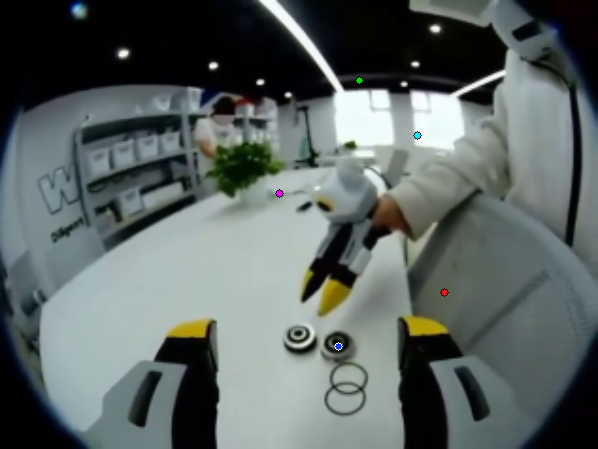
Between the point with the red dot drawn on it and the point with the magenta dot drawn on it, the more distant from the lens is the point with the magenta dot drawn on it.
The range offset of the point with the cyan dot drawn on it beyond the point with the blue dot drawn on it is 377.4 cm.
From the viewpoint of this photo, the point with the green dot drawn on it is 388.7 cm away.
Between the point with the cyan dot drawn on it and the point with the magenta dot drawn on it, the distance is 468.2 cm.
